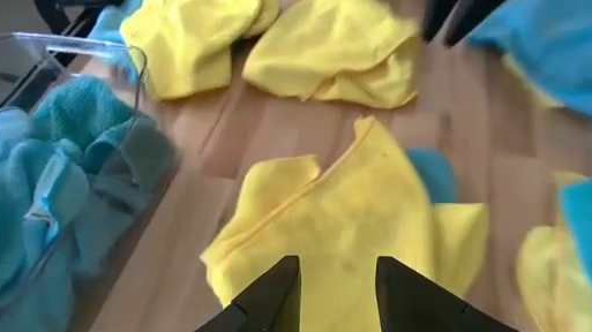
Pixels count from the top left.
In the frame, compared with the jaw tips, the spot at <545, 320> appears lower.
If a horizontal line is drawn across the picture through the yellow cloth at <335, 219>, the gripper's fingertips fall below it.
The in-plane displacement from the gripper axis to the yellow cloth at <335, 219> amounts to 0.7 centimeters to the right and 3.8 centimeters down.
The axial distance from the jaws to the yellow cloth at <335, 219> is 14.3 centimeters.
